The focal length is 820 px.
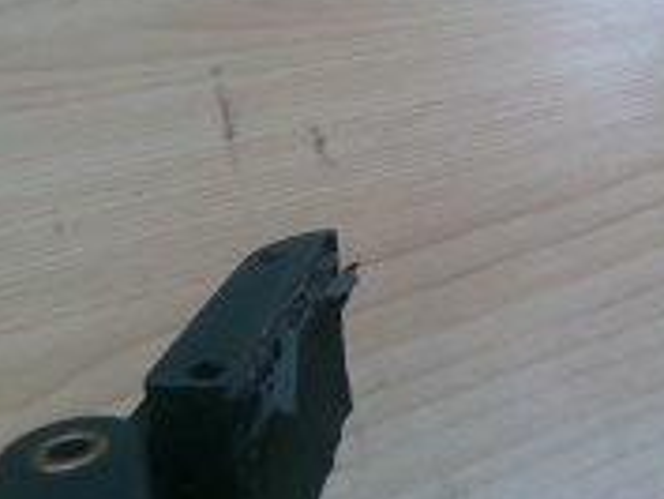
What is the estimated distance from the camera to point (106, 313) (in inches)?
7.20

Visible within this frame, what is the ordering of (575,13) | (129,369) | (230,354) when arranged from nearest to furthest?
(230,354)
(129,369)
(575,13)

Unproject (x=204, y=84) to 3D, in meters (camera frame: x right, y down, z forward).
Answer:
(-0.033, -0.044, 0.228)

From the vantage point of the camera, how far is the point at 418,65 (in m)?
0.224

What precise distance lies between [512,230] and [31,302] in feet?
0.343

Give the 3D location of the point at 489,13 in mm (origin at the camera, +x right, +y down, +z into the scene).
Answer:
(47, -70, 237)

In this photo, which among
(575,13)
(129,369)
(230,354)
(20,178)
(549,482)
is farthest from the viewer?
(575,13)

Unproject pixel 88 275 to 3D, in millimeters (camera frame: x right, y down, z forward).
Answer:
(-52, 6, 190)

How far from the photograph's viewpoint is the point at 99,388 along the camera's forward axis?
0.563 feet

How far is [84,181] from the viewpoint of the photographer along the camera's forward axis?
0.209 meters

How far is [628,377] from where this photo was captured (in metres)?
0.157

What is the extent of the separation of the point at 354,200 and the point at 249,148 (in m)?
0.032

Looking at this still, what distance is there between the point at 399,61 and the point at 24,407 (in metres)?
0.126

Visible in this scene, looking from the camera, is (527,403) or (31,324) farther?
(31,324)

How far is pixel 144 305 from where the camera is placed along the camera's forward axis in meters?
0.183

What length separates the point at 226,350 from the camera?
3.03 inches

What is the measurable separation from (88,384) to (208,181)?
0.186 feet

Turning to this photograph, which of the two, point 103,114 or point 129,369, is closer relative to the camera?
point 129,369

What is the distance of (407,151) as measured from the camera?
8.01 inches

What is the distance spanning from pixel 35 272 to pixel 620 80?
0.152 metres

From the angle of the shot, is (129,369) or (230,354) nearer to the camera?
(230,354)

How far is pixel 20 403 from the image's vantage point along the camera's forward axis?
17.2 cm
